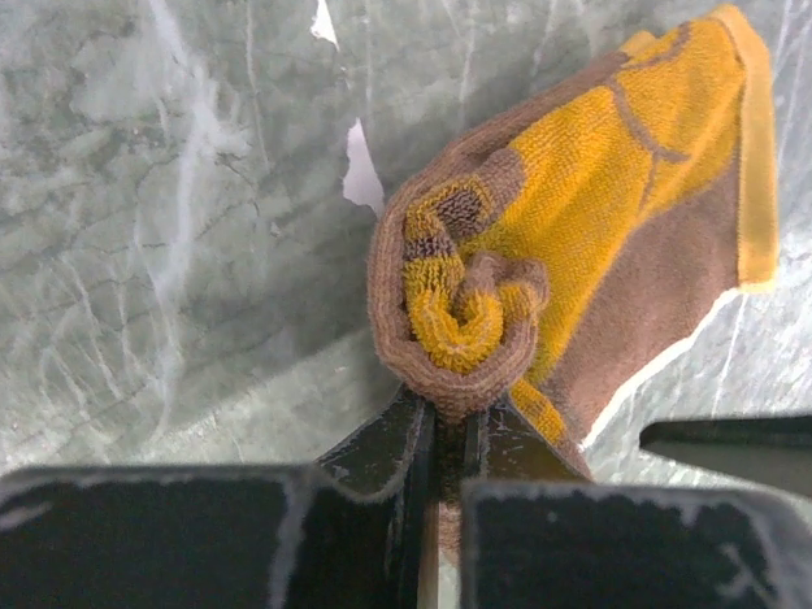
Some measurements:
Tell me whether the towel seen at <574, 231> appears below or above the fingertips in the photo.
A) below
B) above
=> B)
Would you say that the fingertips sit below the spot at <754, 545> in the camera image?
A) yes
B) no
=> B)
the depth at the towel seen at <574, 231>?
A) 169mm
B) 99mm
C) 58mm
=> A)
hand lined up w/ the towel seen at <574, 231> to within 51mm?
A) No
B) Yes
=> B)
